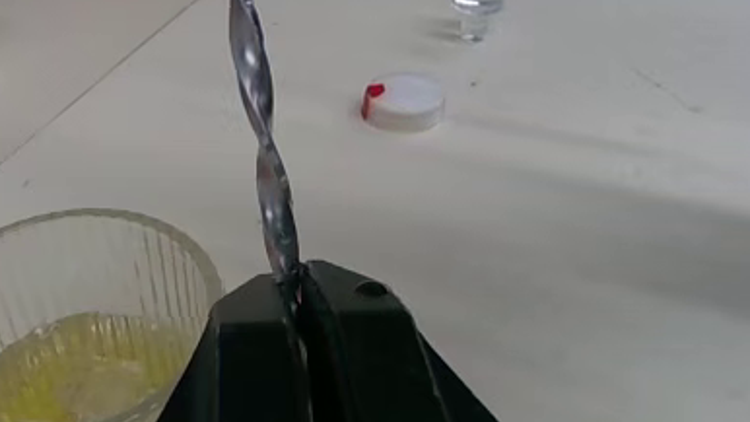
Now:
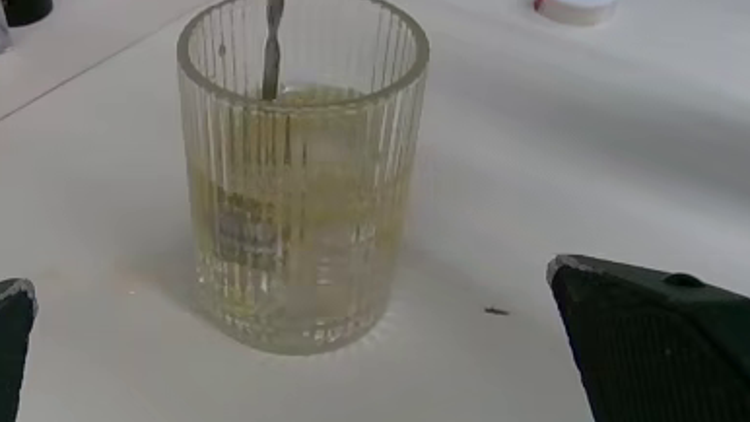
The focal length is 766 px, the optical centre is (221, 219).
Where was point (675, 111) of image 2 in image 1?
[527, 228]
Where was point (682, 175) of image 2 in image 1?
[551, 312]
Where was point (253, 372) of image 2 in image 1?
out of view
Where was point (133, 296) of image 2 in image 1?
out of view
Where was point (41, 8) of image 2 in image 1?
out of view
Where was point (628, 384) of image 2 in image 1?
on the gripper
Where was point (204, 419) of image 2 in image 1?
out of view
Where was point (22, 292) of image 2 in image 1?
on the gripper
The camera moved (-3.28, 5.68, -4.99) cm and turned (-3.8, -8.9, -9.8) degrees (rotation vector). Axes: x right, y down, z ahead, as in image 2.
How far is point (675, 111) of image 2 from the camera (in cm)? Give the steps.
Match in image 1: (527, 228)
Lens distortion: too large to triangulate
Estimated depth ≈ 33.5 cm
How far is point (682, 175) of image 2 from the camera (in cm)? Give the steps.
Match in image 1: (551, 312)
Lens distortion: too large to triangulate
Estimated depth ≈ 30.3 cm
